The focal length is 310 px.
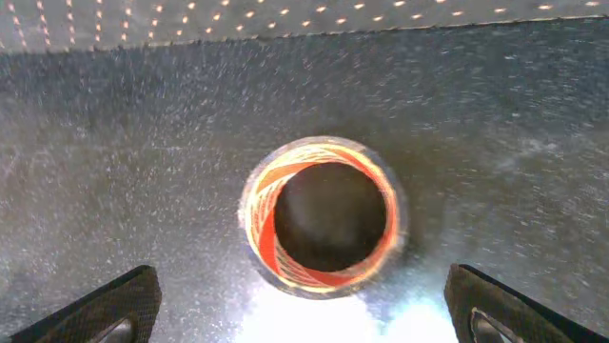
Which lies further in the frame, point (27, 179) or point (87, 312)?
point (27, 179)

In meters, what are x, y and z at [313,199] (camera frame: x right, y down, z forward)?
(0.008, 0.018, 0.222)

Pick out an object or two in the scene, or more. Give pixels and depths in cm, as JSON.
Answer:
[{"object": "tape roll", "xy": [259, 224], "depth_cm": 19.0}]

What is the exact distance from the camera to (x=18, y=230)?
27.3 cm

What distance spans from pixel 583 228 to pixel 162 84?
31.7 centimetres

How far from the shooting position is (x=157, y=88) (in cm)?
26.4

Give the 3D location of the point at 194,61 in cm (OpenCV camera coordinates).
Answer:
(-9.1, -9.5, 26.0)

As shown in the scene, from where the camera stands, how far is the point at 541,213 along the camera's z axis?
191 mm

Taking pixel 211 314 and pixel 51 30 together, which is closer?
pixel 211 314

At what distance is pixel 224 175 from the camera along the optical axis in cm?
24.0

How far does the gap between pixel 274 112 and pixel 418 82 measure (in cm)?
10.6

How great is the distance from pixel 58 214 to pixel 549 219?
0.370m

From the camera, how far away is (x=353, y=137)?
0.222 m

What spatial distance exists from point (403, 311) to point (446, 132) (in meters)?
0.120

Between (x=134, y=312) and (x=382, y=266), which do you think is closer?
(x=134, y=312)

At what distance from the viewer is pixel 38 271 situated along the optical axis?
263 mm

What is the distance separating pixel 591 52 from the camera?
198 mm

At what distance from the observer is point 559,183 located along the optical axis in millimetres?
191
